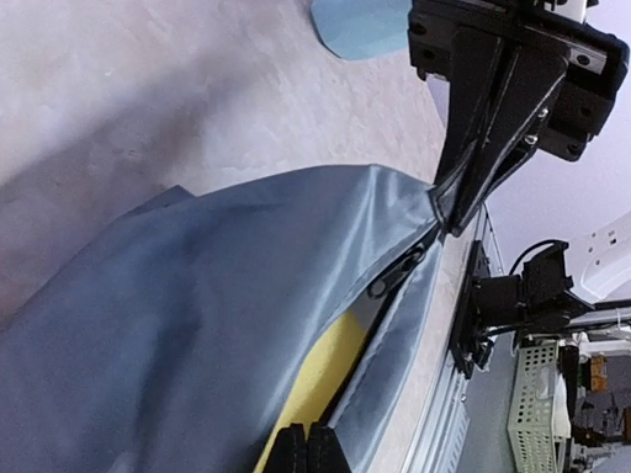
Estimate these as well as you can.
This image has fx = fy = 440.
Which is nearest the camera out of the point at 605,392 and the point at 611,251? Return JSON.
Answer: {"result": "point at 611,251"}
depth from camera for the point at 100,72
Give it in cm. Return JSON.
Answer: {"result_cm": 15.6}
camera to the point at 351,208 distance pls
Give it in cm. Return JSON.
Answer: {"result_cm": 12.8}
Say the depth of the point at 297,244. Give it in cm. Return JSON.
Answer: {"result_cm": 11.8}
How far back from the lens is the point at 78,415? Give it in cm. Return JSON.
Answer: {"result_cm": 9.3}
Can you tell how far the point at 21,150 is from the camera? Give it in cm. Return JSON.
Answer: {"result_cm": 12.6}
